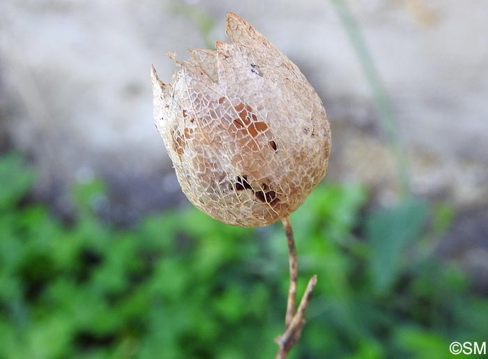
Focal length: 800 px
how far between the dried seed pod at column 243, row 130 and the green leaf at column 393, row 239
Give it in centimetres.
It's about 9.5 centimetres.

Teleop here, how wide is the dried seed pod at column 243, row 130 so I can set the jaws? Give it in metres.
Around 0.019 metres, I'd say.

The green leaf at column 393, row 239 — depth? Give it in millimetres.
178 millimetres from the camera.

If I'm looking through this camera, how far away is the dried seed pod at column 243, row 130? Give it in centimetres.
I'd estimate 9.1 centimetres.

